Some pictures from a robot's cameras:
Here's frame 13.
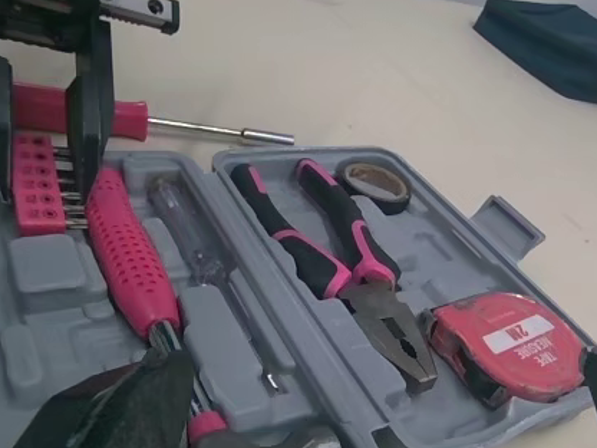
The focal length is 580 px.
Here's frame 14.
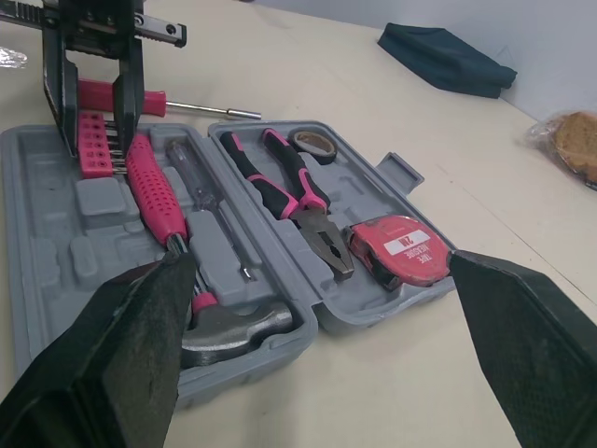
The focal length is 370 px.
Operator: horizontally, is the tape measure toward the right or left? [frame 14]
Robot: right
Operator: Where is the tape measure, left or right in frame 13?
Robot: right
